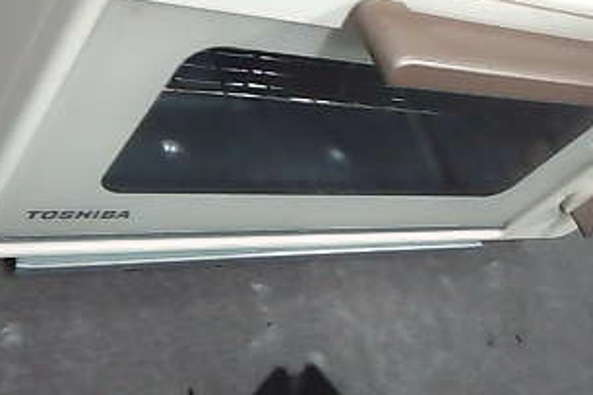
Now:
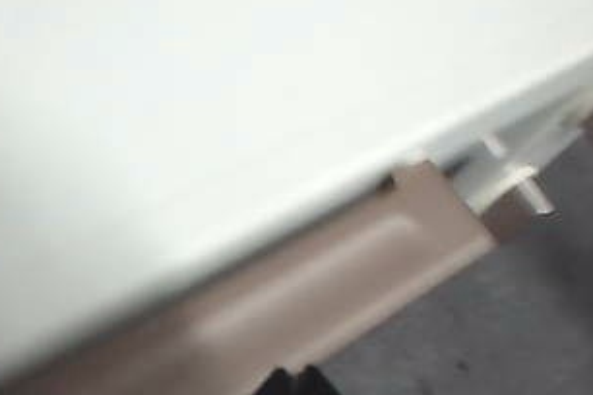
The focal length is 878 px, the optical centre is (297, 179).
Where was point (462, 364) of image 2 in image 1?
[518, 335]
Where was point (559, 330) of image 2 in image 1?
[591, 347]
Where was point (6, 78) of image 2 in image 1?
out of view
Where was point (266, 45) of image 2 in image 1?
out of view
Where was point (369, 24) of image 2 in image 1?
out of view
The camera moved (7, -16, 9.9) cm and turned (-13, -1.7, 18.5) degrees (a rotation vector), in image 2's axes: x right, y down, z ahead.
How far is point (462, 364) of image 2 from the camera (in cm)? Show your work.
Match in image 1: (518, 335)
Lens distortion: small
With the camera's turn undone = (518, 335) rotated by (13, 1.7, -18.5) degrees = (551, 56)
Parallax in y = 56 − 364 = -308 px
Pixels from centre = 56 − 179 = -123 px
Depth = (focal length × move down − pixels from centre × move ahead) ÷ parallax = (878 × (-16) − (-123) × 9.9) ÷ (-308) = (-14048 − (-1217.7)) ÷ (-308) = -12830.3 ÷ (-308) = 41.7 cm
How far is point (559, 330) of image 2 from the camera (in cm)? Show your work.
Match in image 1: (591, 347)
Lens distortion: small
With the camera's turn undone = (591, 347) rotated by (13, 1.7, -18.5) degrees = (625, 44)
Parallax in y = 44 − 330 = -286 px
Pixels from centre = 44 − 179 = -135 px
Depth = (focal length × move down − pixels from centre × move ahead) ÷ parallax = (878 × (-16) − (-135) × 9.9) ÷ (-286) = (-14048 − (-1336.5)) ÷ (-286) = -12711.5 ÷ (-286) = 44.4 cm
